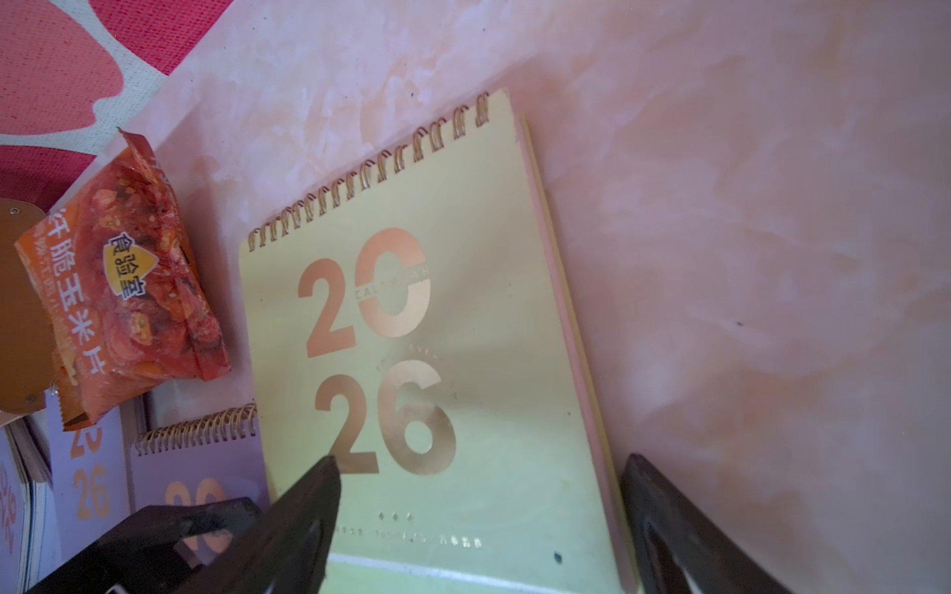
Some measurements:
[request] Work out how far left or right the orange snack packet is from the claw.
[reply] Left by 7.3 in.
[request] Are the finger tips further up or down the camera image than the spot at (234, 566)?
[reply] Up.
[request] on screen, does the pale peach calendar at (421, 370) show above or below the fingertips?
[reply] Above.
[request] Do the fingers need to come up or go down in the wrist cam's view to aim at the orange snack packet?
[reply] Up.
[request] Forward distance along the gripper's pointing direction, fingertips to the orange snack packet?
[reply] About 3.5 in.
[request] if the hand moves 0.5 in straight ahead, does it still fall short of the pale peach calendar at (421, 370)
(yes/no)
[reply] Yes.
